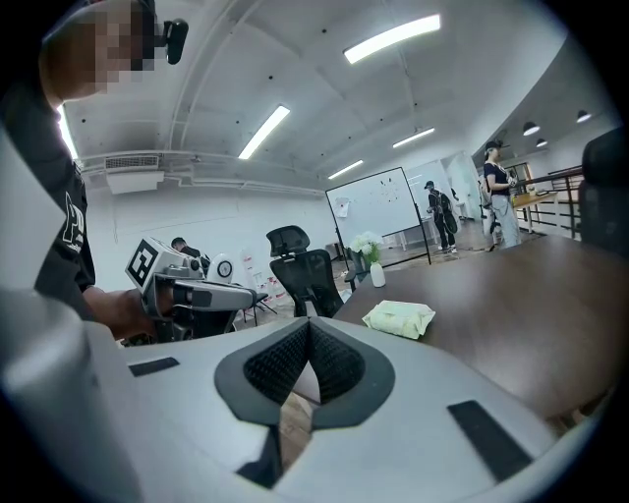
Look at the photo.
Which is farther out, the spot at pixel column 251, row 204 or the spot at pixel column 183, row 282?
The spot at pixel column 251, row 204
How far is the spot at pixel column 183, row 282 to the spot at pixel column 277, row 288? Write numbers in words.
Three hundred centimetres
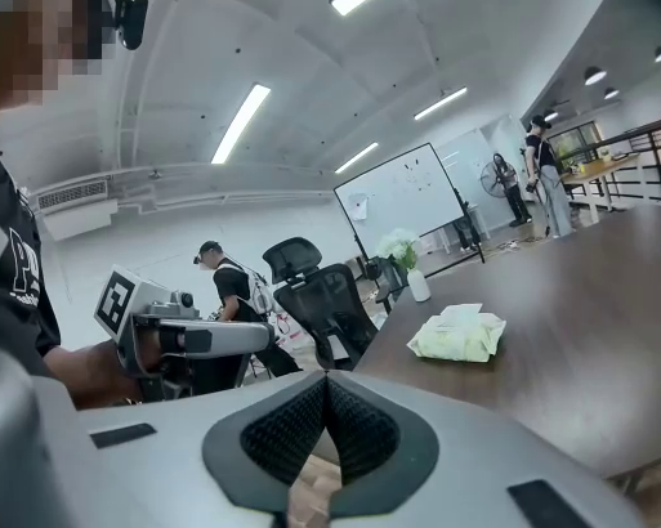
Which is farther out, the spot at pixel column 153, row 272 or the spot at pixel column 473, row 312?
The spot at pixel column 153, row 272
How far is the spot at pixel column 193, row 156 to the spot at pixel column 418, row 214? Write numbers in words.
Three hundred seventy-one centimetres
